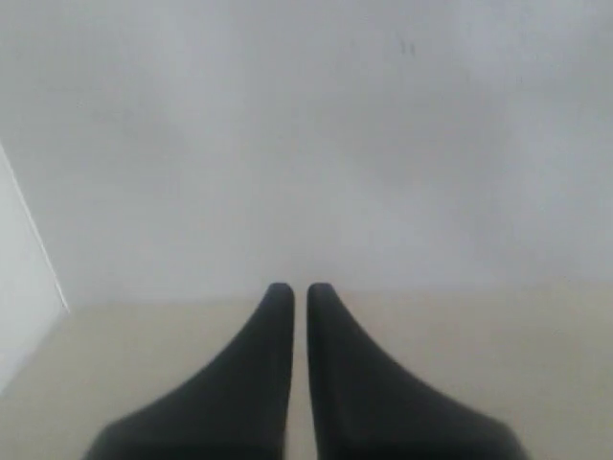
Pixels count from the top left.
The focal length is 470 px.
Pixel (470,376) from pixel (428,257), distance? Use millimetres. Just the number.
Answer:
155
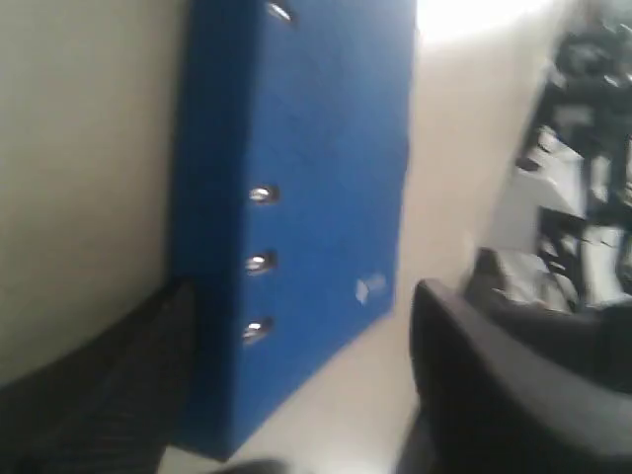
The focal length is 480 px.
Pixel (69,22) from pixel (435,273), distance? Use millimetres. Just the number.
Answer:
314
